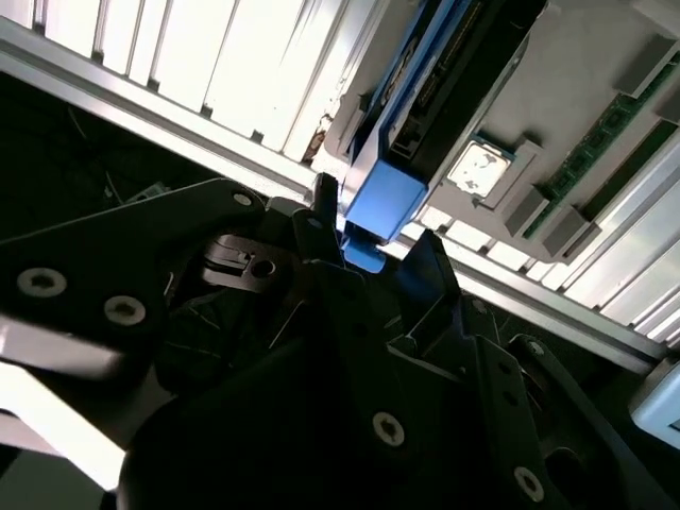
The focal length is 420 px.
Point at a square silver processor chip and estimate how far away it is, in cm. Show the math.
Position in the image: (482, 164)
Edges: (465, 190), (493, 148)
Span in pixels = √((493 - 465)² + (190 - 148)²) = 50 px
Physical span ≈ 3.3 cm
Depth = focal length × physical span / span in pixels = 420 × 3.3 / 50 = 27.7 cm
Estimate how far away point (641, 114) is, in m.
0.271
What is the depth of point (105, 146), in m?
1.208
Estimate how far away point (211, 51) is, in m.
0.280
